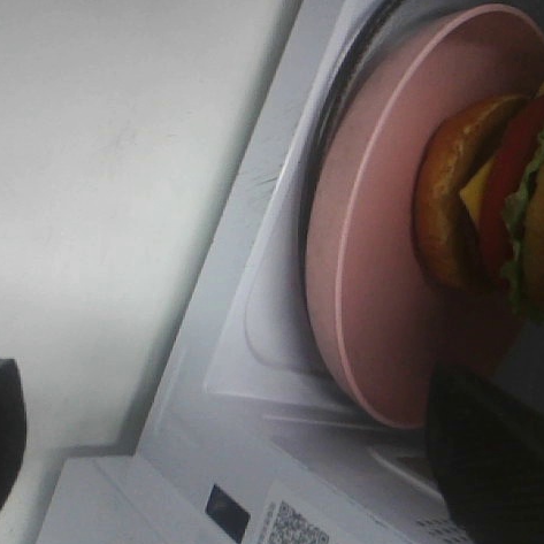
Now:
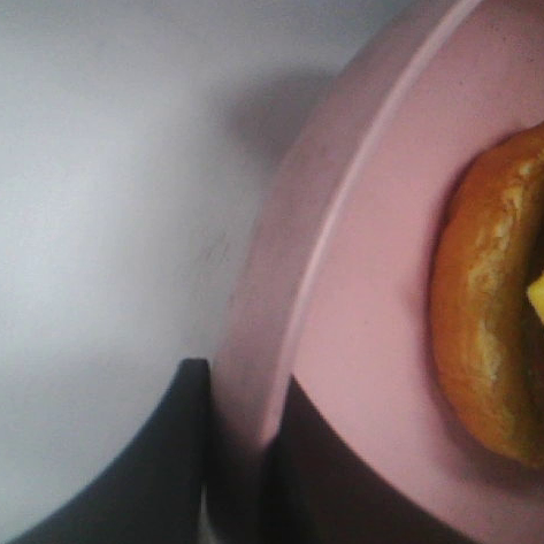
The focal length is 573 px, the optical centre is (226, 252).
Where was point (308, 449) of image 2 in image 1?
on the gripper
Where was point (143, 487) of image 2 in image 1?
on the gripper
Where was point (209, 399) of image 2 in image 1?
on the gripper
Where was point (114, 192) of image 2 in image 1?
[26, 111]
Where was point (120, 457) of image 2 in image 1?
on the gripper
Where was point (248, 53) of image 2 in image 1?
out of view
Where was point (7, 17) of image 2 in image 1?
out of view
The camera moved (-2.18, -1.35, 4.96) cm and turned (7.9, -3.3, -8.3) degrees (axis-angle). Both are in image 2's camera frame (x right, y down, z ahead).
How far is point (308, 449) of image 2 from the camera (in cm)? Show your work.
Match in image 1: it moves with the camera, so can't triangulate
Depth by eye ≈ 8.3 cm
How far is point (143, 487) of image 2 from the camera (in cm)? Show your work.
Match in image 1: it moves with the camera, so can't triangulate
Depth by eye ≈ 7.2 cm
